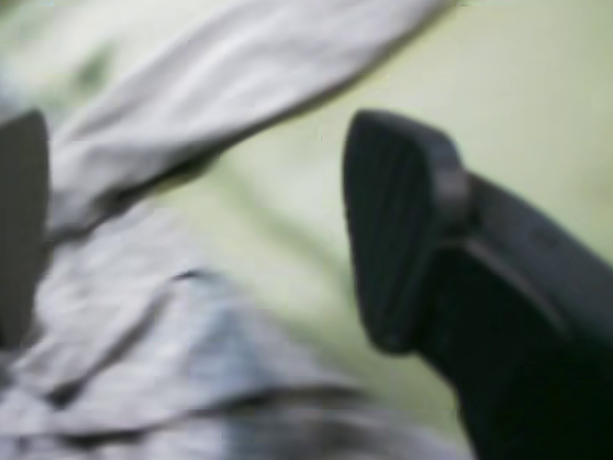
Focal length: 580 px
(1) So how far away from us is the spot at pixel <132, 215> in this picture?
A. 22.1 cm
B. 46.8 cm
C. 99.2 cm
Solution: A. 22.1 cm
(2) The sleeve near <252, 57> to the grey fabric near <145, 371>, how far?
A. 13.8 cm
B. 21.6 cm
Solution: A. 13.8 cm
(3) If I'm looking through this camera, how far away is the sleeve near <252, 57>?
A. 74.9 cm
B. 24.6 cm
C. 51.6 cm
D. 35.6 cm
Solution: B. 24.6 cm
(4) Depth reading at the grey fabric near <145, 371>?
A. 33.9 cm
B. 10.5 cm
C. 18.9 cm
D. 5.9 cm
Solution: C. 18.9 cm
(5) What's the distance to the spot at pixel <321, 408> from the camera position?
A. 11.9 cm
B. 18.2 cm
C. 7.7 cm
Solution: B. 18.2 cm
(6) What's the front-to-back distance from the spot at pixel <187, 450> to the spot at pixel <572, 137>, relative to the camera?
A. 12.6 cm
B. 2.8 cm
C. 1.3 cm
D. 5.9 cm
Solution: B. 2.8 cm
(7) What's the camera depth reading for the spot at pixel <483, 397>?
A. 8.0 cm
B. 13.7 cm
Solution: A. 8.0 cm
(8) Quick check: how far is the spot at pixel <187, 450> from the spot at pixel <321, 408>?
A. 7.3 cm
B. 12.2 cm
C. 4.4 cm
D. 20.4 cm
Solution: C. 4.4 cm
